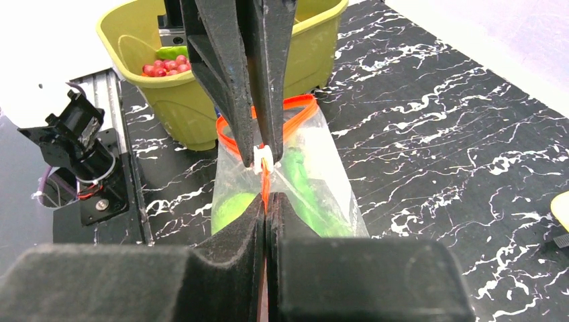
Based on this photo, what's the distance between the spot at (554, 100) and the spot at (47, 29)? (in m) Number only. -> 0.969
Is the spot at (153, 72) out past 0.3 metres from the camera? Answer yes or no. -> yes
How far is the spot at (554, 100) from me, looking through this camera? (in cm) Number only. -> 51.6
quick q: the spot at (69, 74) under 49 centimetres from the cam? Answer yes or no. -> no
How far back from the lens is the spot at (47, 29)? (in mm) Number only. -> 572
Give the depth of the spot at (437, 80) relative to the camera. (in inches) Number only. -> 22.8
